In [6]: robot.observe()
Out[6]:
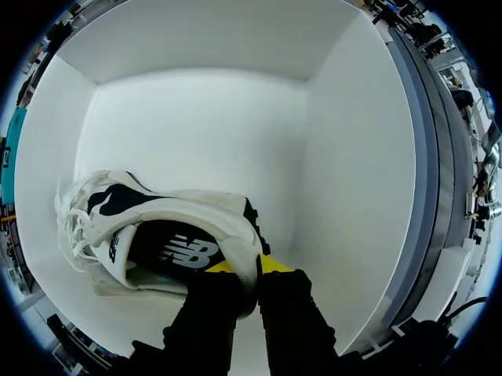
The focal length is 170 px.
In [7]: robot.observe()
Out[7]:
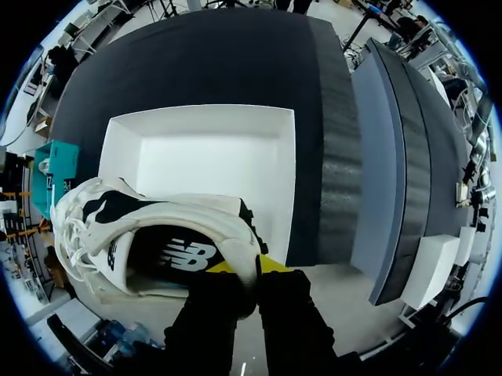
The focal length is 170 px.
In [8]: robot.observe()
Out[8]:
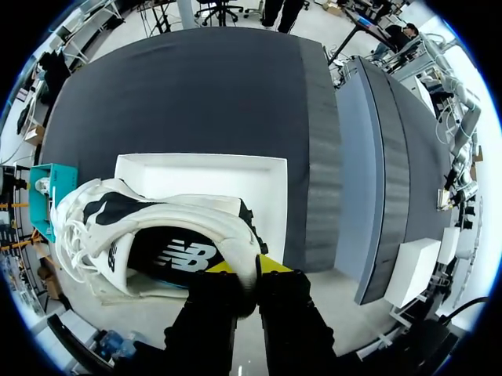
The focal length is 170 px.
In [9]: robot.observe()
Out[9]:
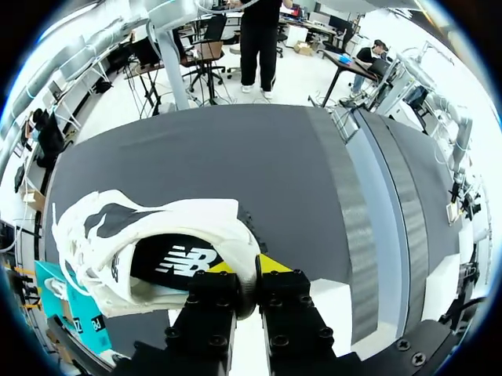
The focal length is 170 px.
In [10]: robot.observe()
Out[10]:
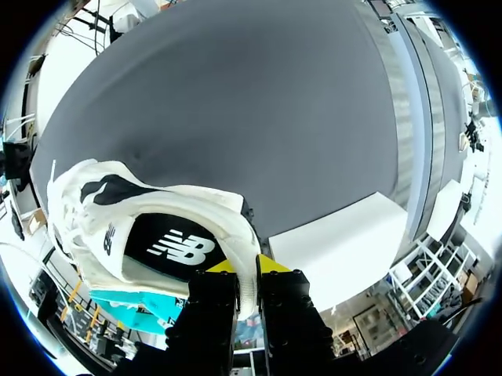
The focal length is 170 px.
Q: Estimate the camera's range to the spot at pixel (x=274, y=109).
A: 11.9 inches
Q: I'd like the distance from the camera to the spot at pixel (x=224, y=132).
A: 12.3 inches
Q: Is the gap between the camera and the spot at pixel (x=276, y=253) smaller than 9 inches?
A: no
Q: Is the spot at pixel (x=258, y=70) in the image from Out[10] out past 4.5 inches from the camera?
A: yes
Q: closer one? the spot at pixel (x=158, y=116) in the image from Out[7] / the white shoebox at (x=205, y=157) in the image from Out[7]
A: the spot at pixel (x=158, y=116) in the image from Out[7]
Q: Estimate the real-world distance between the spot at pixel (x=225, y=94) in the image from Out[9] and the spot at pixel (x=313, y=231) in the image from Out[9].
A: 74.4 inches
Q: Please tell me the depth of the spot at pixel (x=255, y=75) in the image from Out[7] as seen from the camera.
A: 14.7 inches
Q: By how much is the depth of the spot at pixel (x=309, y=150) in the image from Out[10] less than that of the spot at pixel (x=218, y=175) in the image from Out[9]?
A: 6.1 inches
